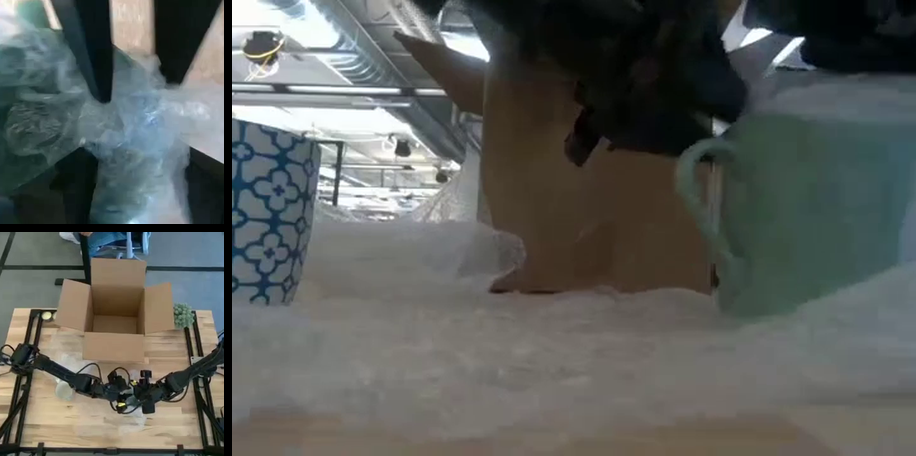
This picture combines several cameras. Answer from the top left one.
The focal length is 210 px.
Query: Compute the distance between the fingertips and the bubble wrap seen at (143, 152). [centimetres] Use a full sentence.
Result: The fingertips are 1.8 centimeters from the bubble wrap seen at (143, 152).
